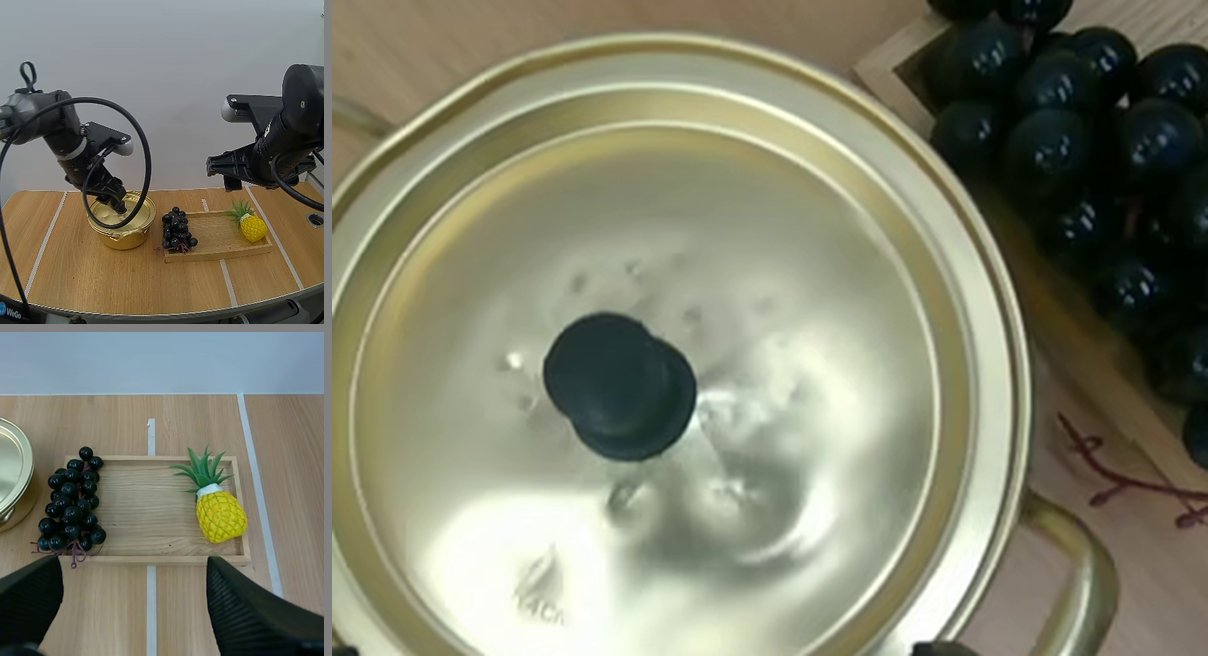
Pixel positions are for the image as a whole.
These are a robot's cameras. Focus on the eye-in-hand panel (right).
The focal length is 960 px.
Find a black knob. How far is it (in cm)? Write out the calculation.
Location: (621, 387)
Edge pixels: (575, 431), (663, 342)
Apparent size = √((663 - 575)² + (431 - 342)²) = 125 px
True size ≈ 2.4 cm
Distance = focal length × true size / apparent size = 960 × 2.4 / 125 = 18.4 cm
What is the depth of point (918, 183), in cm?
21.1
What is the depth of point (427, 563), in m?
0.212
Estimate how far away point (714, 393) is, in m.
0.204
